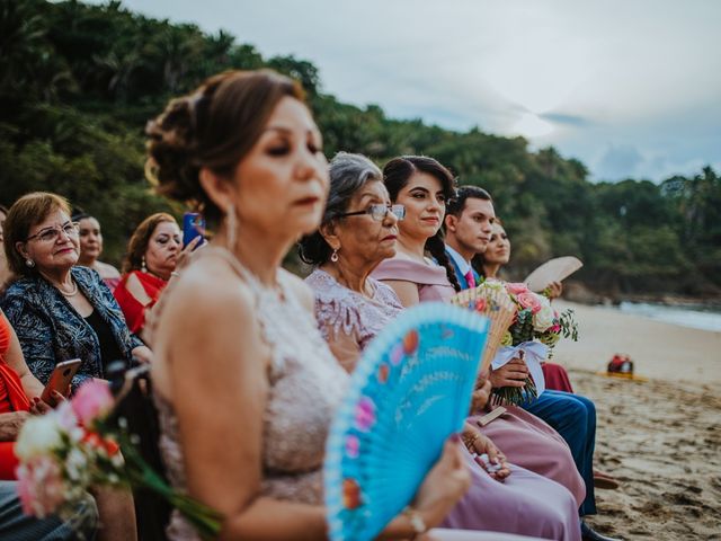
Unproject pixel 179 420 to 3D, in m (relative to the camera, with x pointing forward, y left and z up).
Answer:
(1.32, 0.42, -0.35)

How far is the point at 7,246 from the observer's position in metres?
3.54

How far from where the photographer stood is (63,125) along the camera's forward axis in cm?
2777

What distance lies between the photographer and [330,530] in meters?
1.25

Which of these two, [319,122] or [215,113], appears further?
[319,122]

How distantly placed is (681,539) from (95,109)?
45365 millimetres

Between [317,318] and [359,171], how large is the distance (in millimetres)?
794

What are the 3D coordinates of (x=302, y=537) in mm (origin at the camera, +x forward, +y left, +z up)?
(1357, 138, -635)

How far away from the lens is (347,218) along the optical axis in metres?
2.92

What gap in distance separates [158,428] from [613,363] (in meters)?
12.1

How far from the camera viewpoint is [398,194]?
3941 millimetres

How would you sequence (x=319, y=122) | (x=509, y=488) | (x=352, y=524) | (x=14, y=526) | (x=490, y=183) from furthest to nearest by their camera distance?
(x=490, y=183)
(x=319, y=122)
(x=509, y=488)
(x=14, y=526)
(x=352, y=524)

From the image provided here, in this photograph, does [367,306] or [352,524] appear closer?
[352,524]

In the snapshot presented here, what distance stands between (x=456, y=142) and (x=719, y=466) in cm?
6516

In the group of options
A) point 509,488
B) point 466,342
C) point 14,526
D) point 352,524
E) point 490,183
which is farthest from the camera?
point 490,183

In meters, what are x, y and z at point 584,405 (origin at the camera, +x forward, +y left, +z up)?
(4.18, -1.64, -0.99)

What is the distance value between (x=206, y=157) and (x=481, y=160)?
6734cm

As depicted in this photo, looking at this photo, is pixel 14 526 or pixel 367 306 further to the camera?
pixel 367 306

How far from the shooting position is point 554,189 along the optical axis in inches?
2835

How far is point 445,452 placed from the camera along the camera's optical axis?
1.63m

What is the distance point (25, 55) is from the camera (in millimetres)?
36031

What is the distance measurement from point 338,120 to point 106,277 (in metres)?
38.3

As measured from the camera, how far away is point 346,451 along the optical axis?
123 cm
